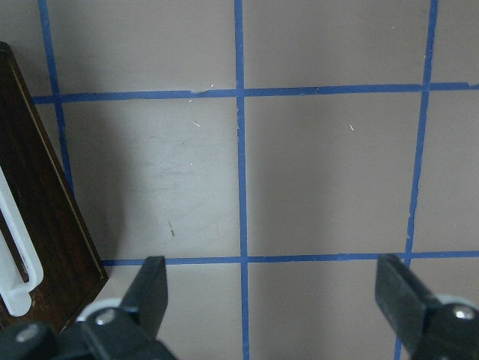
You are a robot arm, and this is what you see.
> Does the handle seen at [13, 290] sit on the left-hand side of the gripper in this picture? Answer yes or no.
yes
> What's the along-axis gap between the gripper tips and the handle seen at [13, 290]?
15.2 cm in the pointing direction.
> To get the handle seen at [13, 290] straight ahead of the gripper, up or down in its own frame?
The gripper should go down.
